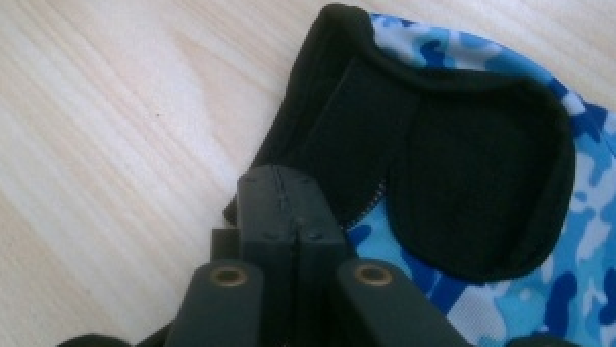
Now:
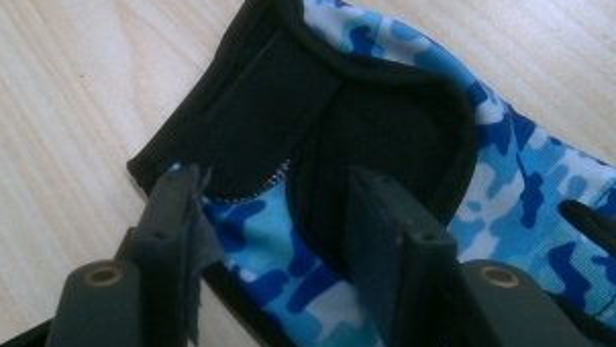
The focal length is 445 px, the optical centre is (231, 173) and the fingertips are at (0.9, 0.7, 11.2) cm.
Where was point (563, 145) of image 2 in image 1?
out of view
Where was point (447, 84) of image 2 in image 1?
[528, 84]
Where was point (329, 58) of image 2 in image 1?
[405, 76]
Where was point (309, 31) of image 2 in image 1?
[382, 54]
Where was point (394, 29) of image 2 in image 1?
[463, 40]
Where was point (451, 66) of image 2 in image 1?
[525, 66]
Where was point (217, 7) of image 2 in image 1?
[276, 29]
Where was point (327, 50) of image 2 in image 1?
[402, 68]
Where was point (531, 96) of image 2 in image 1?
[597, 83]
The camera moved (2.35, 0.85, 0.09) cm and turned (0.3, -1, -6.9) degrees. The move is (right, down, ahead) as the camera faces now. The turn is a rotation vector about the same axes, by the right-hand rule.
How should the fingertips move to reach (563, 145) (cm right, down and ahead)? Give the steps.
Same point in image 1: out of view, so can't triangulate
Depth ≈ 9.9 cm
Right of the camera = (x - centre x) · depth / focal length = (563 - 231) · 9.9 / 445 = 7.4 cm
Down from the camera = (y - centre y) · depth / focal length = (145 - 173) · 9.9 / 445 = -0.6 cm
From the fingertips = (right, down, depth) - fingertips = (7.4, -0.6, 9.9) - (0.9, 0.7, 11.2) = (6.5, -1.3, -1.3) cm
Between the fingers? no
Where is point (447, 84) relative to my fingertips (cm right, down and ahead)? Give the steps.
Same point in image 1: (528, 84)
Lens distortion: small
With the camera's turn undone = (528, 84) rotated by (-0.3, 1, 6.9) degrees = (548, 123)
Shift in x = 548 - 447 = 101 px
Pixels from centre = 548 - 231 = 317 px
Depth = (focal length · move right - pixels from centre · move ahead) / shift = (445 · 2.35 - 317 · 0.09) / 101 = (1045.75 - 28.53) / 101 = 1017.22 / 101 = 10.1 cm
Right of the camera = (x - centre x) · depth / focal length = (447 - 231) · 10.1 / 445 = 4.9 cm
Down from the camera = (y - centre y) · depth / focal length = (84 - 173) · 10.1 / 445 = -2.0 cm
From the fingertips = (right, down, depth) - fingertips = (4.9, -2.0, 10.1) - (0.9, 0.7, 11.2) = (4.0, -2.7, -1.1) cm
Between the fingers? no
